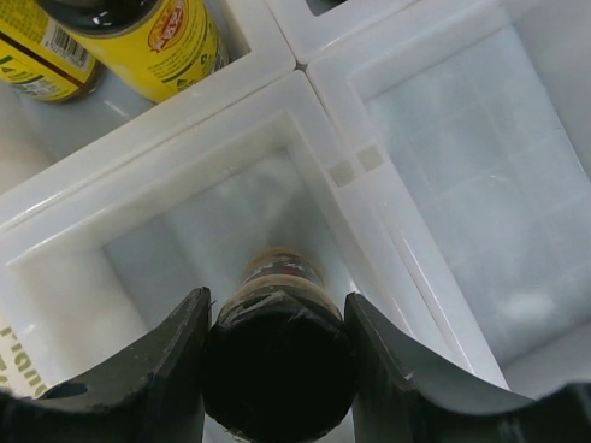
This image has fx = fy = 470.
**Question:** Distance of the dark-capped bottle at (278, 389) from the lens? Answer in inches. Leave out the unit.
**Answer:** 5

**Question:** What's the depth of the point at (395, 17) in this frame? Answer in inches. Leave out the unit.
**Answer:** 6

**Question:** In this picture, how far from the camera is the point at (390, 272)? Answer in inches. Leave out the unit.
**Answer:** 6

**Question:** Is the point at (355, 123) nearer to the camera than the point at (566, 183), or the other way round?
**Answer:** point at (355, 123)

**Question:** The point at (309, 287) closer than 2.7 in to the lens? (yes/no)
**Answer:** No.

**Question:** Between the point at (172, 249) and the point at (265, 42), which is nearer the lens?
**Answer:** point at (265, 42)

